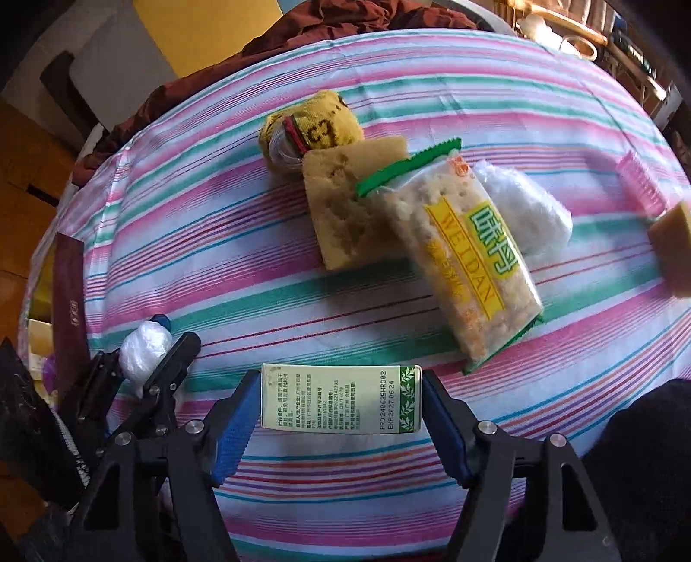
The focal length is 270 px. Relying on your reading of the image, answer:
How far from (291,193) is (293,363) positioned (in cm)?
11.5

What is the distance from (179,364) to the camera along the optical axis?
140 mm

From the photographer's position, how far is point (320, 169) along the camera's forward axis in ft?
0.431

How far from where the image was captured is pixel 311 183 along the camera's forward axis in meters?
0.131

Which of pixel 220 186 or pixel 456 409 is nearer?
pixel 456 409

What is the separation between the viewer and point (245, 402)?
9.0 cm

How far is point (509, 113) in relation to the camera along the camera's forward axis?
15.4cm

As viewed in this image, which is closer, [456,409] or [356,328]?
[456,409]

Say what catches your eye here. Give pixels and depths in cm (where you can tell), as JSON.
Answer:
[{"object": "pink comb", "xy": [638, 186]}, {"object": "WEIDAN snack packet", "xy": [466, 260], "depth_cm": 10.6}, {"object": "maroon box", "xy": [69, 311]}, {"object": "small green-and-white box", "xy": [341, 400], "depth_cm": 10.6}, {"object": "yellow sock roll", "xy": [302, 130], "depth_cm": 13.0}, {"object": "yellow sponge", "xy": [346, 208], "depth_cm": 12.8}]

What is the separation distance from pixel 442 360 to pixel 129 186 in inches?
14.99

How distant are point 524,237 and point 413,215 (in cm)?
6.8

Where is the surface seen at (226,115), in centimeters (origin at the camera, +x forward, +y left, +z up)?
(21.7, 12.4, 20.2)

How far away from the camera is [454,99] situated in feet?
0.549

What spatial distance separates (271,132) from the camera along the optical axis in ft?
0.493

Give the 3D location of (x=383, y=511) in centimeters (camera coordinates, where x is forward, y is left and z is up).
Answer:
(11.7, -2.5, -12.2)

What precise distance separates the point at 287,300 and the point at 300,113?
4.62 inches

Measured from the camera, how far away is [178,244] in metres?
0.189

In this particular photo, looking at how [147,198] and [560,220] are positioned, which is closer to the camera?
[560,220]
